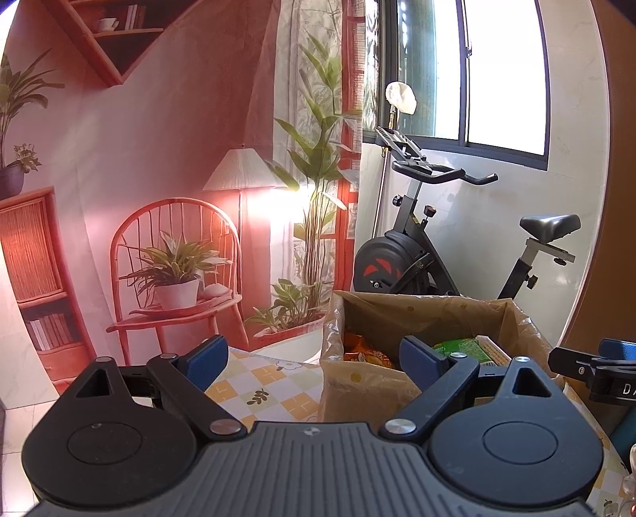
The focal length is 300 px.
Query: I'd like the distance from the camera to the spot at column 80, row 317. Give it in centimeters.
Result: 65.0 cm
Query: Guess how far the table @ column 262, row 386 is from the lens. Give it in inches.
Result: 21.5 in
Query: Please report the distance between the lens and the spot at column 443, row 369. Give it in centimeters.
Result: 9.6 cm
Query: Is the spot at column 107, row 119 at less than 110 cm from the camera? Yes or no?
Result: yes
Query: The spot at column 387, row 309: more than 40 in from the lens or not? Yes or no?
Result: no
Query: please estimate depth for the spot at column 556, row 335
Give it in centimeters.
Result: 99.9 cm
